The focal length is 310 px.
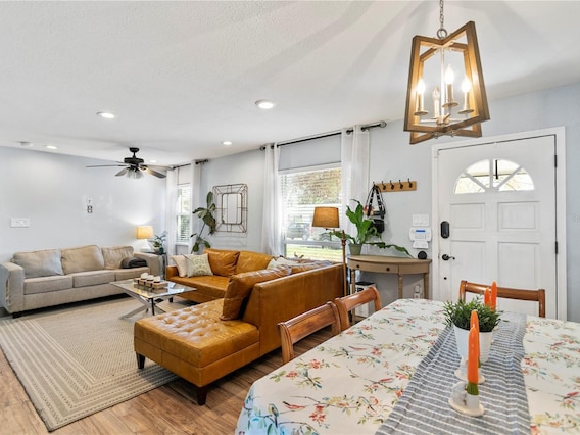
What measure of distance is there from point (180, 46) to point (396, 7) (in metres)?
1.40

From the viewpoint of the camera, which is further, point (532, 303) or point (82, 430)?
point (532, 303)

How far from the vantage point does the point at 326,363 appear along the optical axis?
120cm

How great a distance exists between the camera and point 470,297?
328 cm

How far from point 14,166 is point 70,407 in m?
4.57

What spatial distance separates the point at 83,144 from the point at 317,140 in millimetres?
3636

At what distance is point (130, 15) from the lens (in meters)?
1.78

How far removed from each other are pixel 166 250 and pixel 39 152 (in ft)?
9.44

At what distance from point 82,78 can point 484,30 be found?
2999mm

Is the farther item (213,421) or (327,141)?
(327,141)

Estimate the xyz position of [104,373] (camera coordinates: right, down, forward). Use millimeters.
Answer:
(-1592, 1335, 2633)

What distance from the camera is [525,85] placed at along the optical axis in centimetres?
285

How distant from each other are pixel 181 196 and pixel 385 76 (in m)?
5.39

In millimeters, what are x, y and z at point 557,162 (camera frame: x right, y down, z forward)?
(2396, -492, 2883)

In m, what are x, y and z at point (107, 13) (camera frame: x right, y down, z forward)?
(-1.05, -1.17, 1.76)

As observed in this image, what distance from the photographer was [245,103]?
3.19m

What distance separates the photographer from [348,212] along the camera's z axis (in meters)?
3.80

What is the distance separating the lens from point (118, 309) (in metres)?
4.53

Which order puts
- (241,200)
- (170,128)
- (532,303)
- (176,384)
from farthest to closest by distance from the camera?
(241,200)
(170,128)
(532,303)
(176,384)

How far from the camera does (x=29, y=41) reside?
200cm

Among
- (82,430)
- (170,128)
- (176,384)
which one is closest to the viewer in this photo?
(82,430)

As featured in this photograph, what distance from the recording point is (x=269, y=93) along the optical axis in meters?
2.94

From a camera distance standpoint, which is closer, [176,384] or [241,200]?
[176,384]
